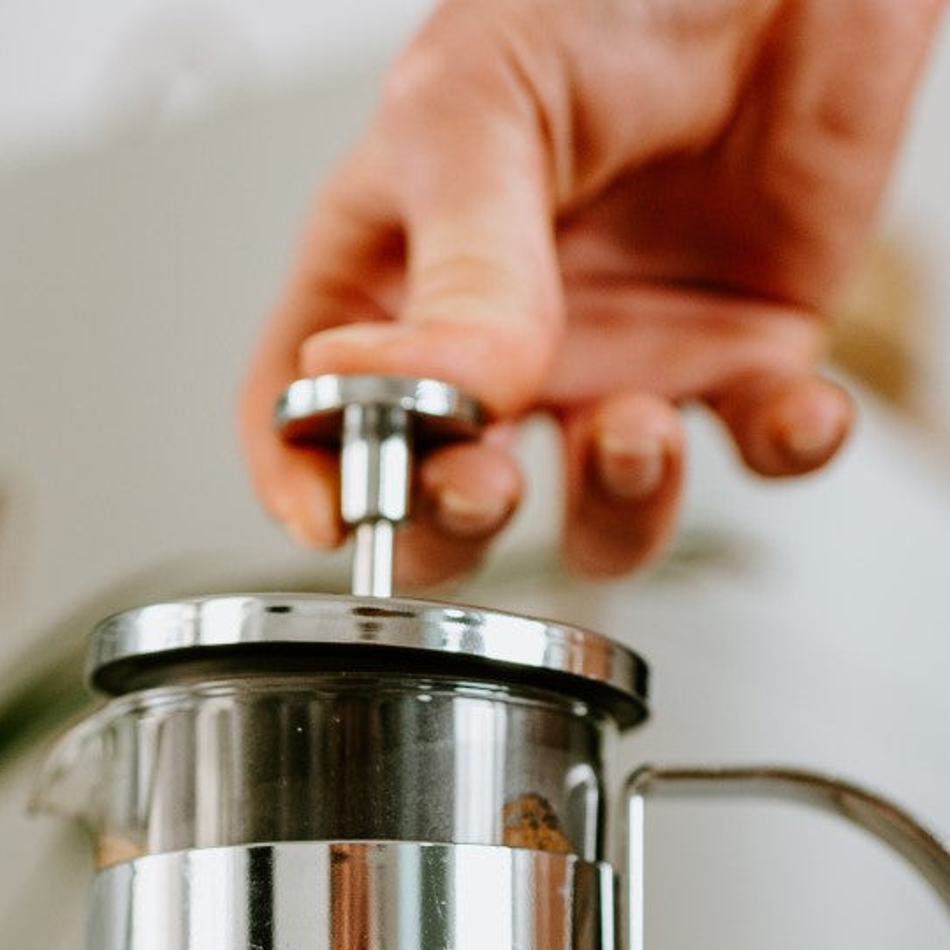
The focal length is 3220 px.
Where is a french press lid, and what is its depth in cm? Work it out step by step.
Pixel: (372, 606)
Opposite edges: (101, 623), (644, 664)
Size in pixels = sqrt((644 - 101)**2 + (664 - 623)**2) = 545 px
Real size ~ 7.6 cm
Depth = focal length * real size / size in pixels = 3220 * 7.6 / 545 = 44.9 cm
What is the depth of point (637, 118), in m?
0.589
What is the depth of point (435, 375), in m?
0.486
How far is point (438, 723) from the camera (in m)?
0.446
